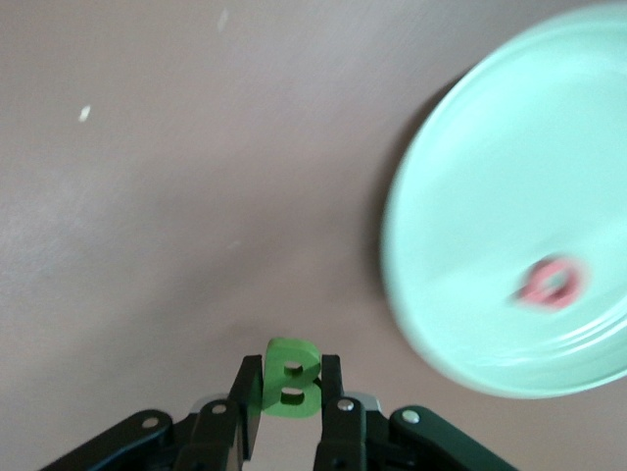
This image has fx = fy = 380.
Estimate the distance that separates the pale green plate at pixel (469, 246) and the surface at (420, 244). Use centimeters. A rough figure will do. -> Approx. 3 cm.
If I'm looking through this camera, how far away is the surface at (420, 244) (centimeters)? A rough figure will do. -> Approx. 21 cm.
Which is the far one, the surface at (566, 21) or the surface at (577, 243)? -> The surface at (577, 243).
